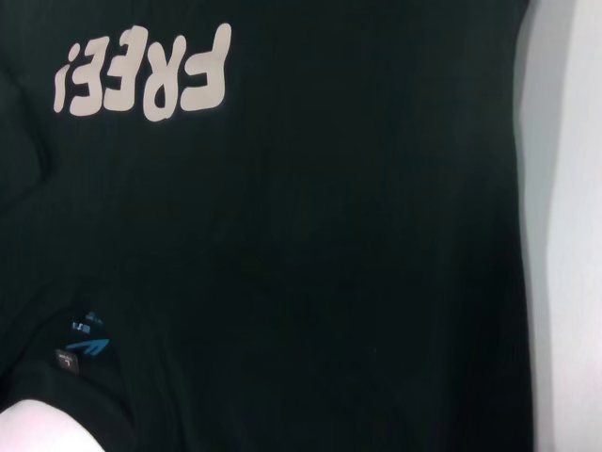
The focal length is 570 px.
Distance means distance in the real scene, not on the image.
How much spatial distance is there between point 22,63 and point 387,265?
36.6cm

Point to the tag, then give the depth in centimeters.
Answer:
(67, 360), 33.7 centimeters

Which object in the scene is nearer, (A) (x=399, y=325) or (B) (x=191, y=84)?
(A) (x=399, y=325)

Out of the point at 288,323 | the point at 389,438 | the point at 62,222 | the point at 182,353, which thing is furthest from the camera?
the point at 62,222

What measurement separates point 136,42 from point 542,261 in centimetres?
28.1

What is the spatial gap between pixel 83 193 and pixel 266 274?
17.0 cm

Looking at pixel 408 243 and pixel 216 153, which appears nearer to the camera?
pixel 408 243

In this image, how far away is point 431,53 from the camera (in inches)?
9.14

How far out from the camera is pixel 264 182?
27.7cm

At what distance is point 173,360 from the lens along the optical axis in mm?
296

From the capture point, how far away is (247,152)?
288mm

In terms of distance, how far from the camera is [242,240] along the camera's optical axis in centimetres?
28.0

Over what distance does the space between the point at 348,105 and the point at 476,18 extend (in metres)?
0.063

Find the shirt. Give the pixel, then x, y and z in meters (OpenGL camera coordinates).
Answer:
[330, 236], at (0.010, -0.004, -0.248)

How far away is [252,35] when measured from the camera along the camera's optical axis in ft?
0.980

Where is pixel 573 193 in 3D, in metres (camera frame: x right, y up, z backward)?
(0.089, 0.012, -0.193)

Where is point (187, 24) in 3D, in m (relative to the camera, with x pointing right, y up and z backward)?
(-0.069, 0.118, -0.333)

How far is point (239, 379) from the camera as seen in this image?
26.7 centimetres

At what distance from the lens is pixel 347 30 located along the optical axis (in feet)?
0.855
